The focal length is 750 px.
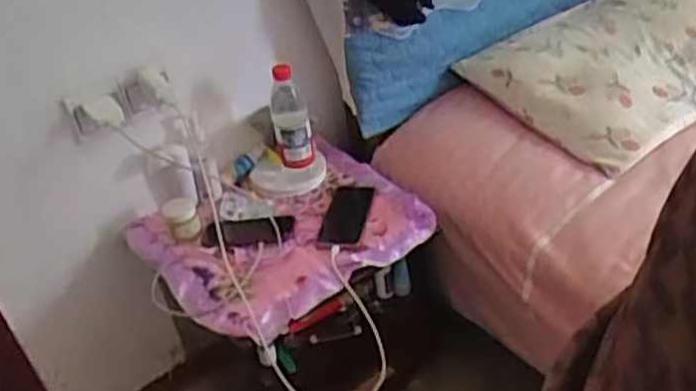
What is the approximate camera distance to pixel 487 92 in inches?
61.70

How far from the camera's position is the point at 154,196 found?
1.33m

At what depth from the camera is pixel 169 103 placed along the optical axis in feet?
4.14

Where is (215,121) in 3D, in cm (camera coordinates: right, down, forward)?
(-22.5, -12.7, 131.3)

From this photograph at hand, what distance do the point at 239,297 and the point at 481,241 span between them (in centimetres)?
41.9

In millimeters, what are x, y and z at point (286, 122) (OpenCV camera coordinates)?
(-106, -127, 1325)

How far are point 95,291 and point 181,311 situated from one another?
279mm

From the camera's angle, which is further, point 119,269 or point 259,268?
point 119,269

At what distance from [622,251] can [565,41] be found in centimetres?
50.4

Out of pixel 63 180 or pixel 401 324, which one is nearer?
pixel 63 180

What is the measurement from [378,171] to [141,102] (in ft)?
1.48

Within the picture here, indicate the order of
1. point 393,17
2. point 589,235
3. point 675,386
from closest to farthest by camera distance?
point 675,386 < point 589,235 < point 393,17

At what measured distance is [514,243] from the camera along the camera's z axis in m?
1.26

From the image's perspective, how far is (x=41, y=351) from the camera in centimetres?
142.7

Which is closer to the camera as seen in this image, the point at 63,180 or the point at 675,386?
the point at 675,386

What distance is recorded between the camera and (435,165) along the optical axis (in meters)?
1.39

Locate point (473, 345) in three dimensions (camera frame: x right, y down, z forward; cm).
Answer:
(25.1, 30.2, 149.5)

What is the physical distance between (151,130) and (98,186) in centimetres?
12.6

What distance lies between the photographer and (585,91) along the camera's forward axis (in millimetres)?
1412

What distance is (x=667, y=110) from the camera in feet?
4.49

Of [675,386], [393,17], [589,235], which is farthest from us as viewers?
[393,17]

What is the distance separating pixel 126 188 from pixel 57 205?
0.361 feet

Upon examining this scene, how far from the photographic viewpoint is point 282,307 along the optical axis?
1163 mm
